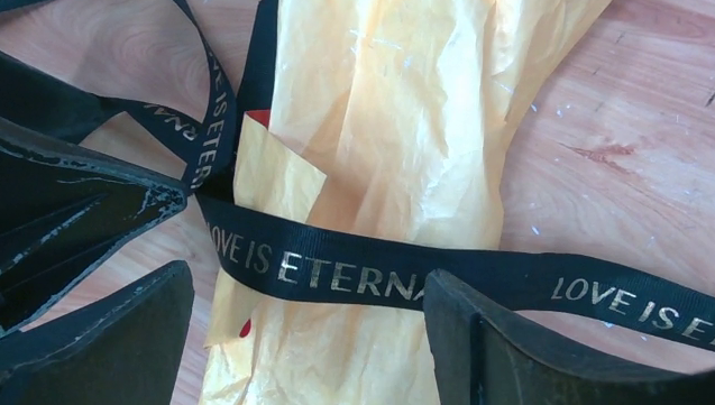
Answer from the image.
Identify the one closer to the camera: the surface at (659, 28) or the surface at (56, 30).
surface at (659, 28)
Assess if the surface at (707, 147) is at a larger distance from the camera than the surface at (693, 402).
Yes.
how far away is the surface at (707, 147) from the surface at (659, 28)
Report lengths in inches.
2.1
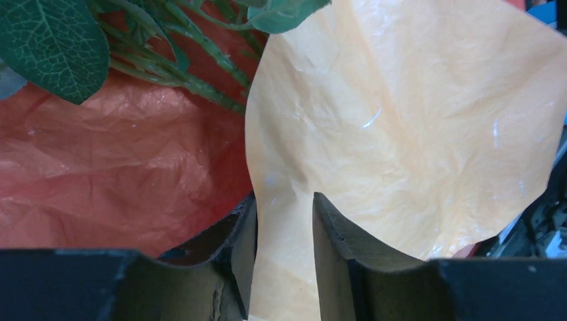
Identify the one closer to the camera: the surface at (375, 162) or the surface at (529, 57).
surface at (375, 162)
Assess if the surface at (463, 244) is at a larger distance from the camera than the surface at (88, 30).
Yes.
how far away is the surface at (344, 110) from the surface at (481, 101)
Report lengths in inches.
5.3
